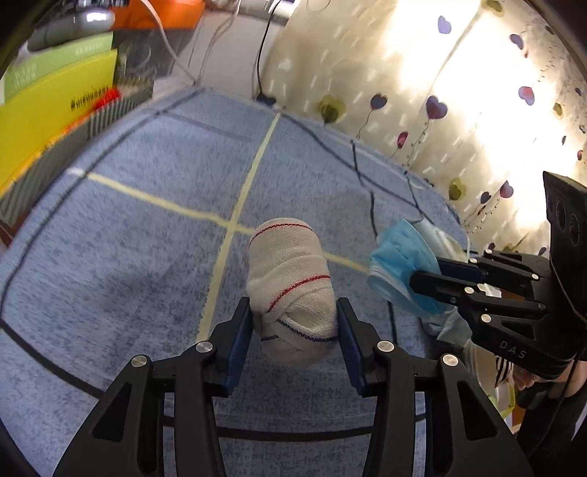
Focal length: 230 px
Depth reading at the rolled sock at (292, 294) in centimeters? 10.0
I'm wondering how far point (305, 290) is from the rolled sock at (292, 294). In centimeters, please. 0.6
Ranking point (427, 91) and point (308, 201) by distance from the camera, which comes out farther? point (427, 91)
